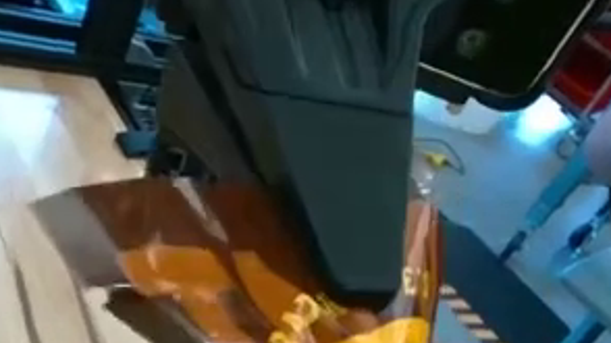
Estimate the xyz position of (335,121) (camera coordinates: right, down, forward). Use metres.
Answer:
(0.005, -0.008, 0.111)

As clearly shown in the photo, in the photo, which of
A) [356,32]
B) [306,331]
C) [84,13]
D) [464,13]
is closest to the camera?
[306,331]

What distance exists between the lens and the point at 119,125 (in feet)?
1.682

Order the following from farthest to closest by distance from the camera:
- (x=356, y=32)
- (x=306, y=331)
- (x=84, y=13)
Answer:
(x=84, y=13), (x=356, y=32), (x=306, y=331)

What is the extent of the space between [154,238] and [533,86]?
12.6 cm

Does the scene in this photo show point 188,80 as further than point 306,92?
Yes

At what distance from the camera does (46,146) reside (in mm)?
451

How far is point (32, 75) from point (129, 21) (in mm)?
107

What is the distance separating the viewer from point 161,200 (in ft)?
0.328

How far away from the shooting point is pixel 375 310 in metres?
0.100

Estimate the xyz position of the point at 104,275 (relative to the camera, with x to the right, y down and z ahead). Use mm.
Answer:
(-28, 15, 92)

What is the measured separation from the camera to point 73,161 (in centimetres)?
44.9

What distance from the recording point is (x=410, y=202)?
0.371 ft

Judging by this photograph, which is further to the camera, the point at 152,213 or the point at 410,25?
the point at 410,25

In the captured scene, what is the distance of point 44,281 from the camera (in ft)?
1.154

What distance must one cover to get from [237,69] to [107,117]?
1.393ft

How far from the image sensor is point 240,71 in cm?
11.6

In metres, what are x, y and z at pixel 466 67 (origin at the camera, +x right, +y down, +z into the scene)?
(0.042, -0.027, 0.186)

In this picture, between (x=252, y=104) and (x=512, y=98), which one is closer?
(x=252, y=104)

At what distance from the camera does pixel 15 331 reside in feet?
1.038

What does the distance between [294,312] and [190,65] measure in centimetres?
6.1

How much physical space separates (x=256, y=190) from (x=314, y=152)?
11 millimetres

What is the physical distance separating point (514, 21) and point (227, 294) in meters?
0.119
